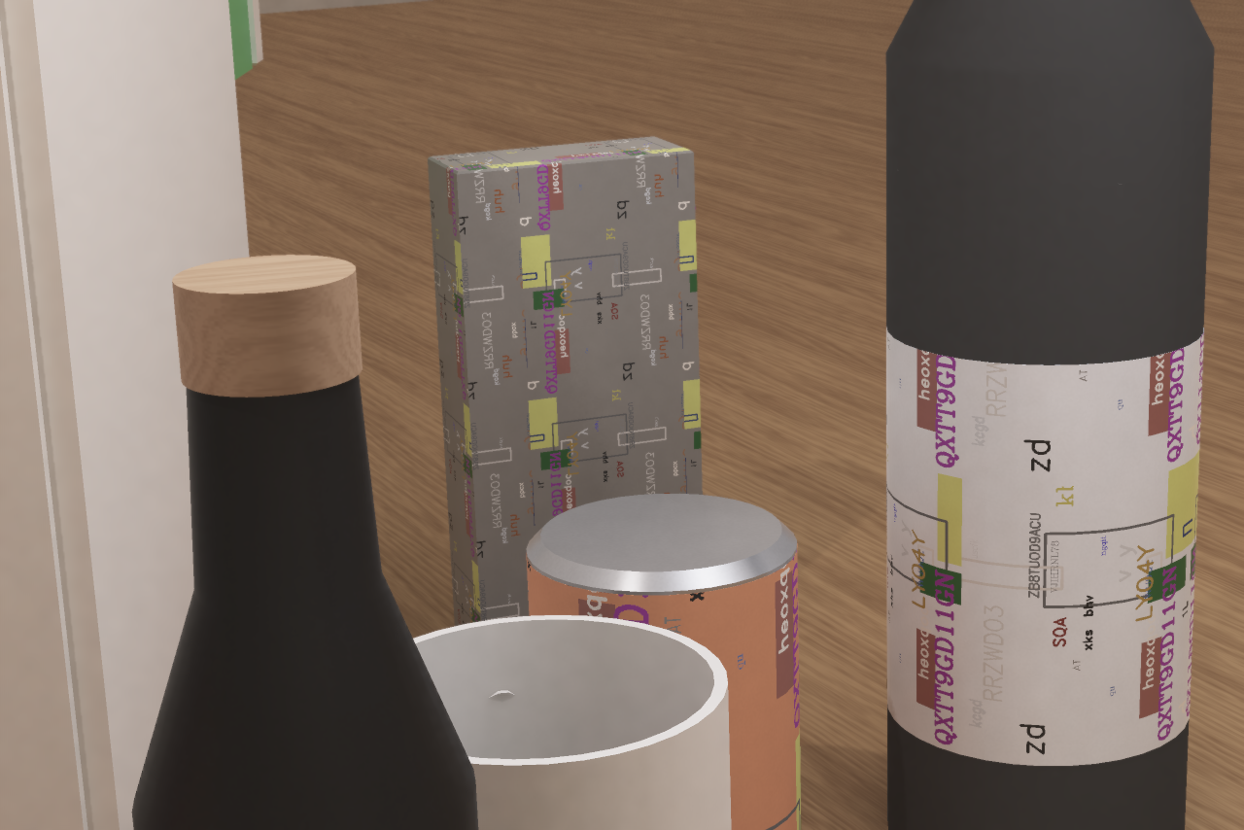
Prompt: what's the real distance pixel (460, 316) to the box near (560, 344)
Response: 0.036 m

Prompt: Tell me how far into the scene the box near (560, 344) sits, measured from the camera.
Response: 0.771 m

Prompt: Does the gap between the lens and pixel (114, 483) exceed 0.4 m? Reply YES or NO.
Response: YES

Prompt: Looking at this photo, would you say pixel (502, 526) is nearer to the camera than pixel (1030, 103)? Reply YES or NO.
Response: NO

